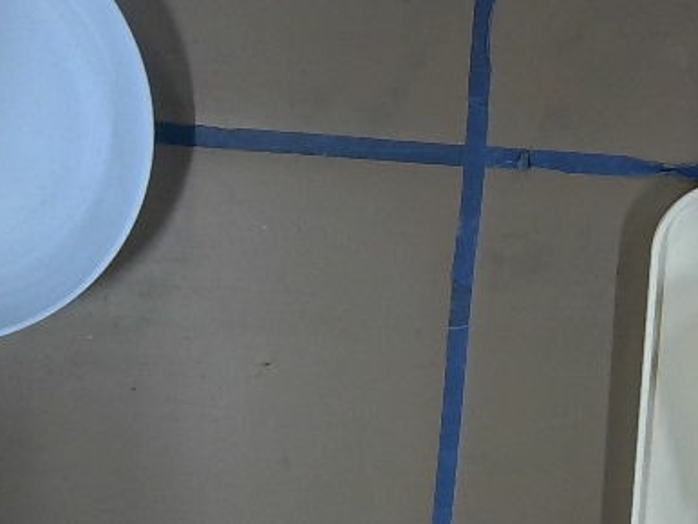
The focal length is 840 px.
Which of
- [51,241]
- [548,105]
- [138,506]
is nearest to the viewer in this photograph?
[548,105]

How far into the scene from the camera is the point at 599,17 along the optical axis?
0.375 meters

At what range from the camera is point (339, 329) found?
415mm

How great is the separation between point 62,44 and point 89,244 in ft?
0.300

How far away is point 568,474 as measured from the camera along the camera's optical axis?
420 mm

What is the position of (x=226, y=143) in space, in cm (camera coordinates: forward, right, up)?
(40.3, -5.6, 5.5)

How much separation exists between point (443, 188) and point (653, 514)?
201 mm

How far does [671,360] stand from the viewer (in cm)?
40.2

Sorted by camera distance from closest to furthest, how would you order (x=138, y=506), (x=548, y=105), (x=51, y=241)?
(x=548, y=105), (x=51, y=241), (x=138, y=506)

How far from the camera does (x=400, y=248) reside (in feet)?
1.327

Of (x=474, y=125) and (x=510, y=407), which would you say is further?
(x=510, y=407)

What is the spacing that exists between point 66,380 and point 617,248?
0.915 ft

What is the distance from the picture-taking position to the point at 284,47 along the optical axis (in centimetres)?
39.1

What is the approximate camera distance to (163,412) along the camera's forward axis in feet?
1.418

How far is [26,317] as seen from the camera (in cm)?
40.4

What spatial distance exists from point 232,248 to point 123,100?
0.270ft

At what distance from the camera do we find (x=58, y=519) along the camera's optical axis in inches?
17.65

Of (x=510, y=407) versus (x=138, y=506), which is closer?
(x=510, y=407)

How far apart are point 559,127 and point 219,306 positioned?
184mm

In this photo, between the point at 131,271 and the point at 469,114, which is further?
the point at 131,271

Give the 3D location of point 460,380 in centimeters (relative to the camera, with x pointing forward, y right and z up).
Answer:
(41.5, 5.5, -5.9)

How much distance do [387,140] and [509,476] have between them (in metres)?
0.181

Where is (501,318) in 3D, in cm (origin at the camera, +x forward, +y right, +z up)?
(40.7, 7.5, -2.8)
